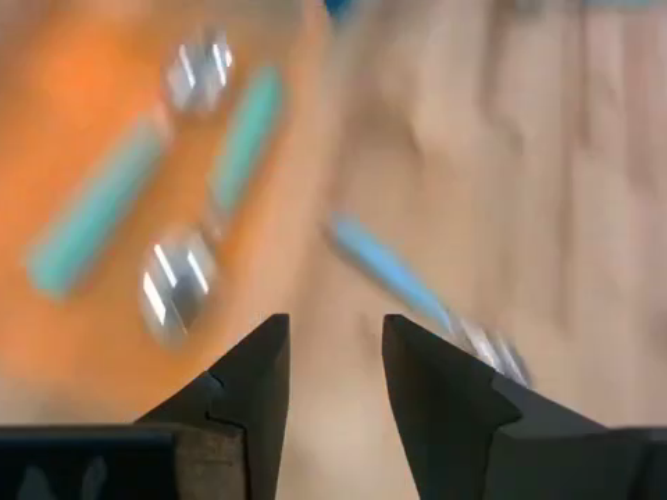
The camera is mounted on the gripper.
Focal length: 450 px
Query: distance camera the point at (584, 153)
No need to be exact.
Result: approximately 14 inches
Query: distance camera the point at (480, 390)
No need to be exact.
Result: approximately 3 inches
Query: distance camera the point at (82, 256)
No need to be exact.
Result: approximately 9 inches
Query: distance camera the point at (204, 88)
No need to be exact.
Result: approximately 12 inches
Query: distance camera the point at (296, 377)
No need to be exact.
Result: approximately 10 inches
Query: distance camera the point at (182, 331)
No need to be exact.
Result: approximately 9 inches
